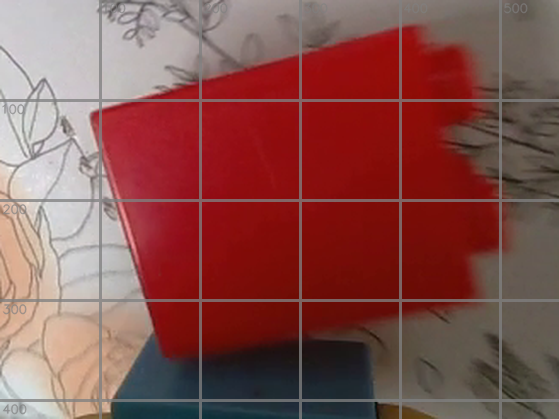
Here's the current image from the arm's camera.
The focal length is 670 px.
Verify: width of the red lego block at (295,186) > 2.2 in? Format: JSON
{"result": false}
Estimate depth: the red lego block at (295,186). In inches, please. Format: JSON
{"result_in": 2.9}
